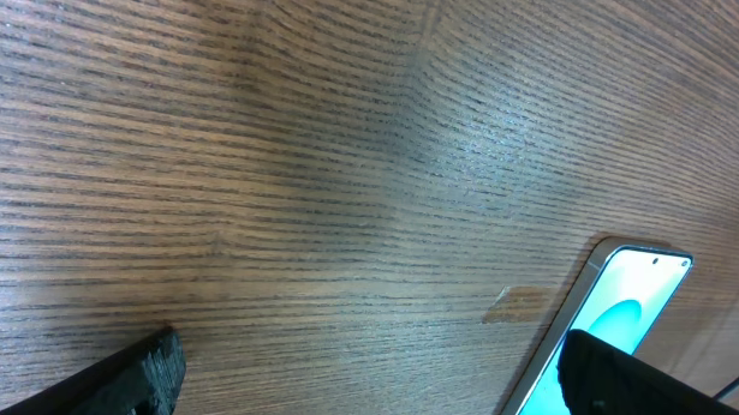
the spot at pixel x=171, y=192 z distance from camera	8.3 cm.
